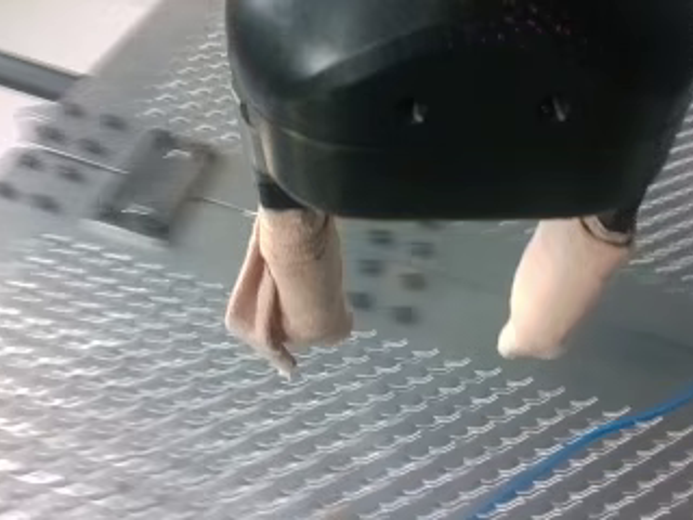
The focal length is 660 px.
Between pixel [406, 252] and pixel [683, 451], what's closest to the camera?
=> pixel [683, 451]
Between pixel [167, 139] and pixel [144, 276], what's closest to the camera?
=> pixel [144, 276]
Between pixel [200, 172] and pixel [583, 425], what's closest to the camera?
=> pixel [583, 425]
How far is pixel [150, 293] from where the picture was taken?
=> about 412 millimeters
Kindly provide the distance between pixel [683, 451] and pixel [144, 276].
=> about 344 millimeters
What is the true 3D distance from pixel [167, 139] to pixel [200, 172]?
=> about 38 millimeters
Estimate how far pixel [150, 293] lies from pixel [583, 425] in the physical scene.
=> about 273 millimeters
